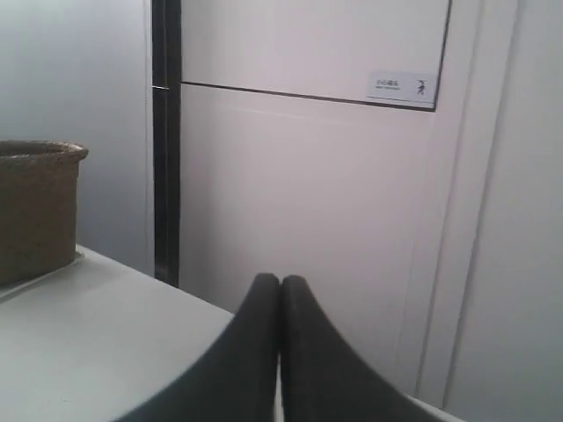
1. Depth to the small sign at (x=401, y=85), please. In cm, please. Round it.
98
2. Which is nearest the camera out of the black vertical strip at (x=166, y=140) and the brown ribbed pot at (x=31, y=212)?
brown ribbed pot
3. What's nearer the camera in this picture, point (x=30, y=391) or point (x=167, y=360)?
point (x=30, y=391)
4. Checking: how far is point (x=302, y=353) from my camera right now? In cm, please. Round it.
8
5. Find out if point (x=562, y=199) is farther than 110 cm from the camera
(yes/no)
No
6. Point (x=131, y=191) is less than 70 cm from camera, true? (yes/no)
No
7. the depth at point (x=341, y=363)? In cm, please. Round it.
8
